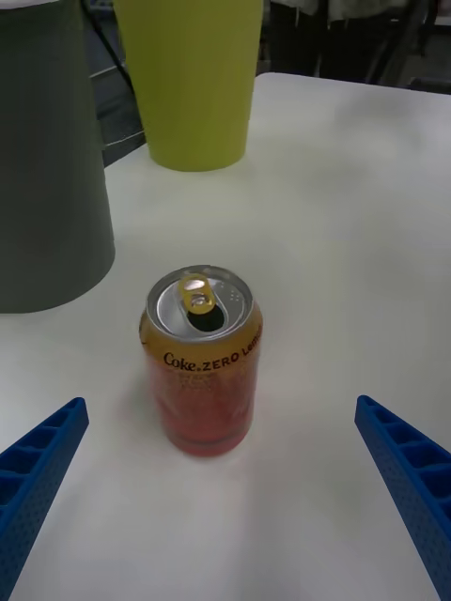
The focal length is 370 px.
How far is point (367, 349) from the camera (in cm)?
32.5
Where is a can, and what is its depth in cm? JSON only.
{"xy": [201, 343], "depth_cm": 17.3}
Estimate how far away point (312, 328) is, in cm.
34.2
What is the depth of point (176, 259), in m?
0.413
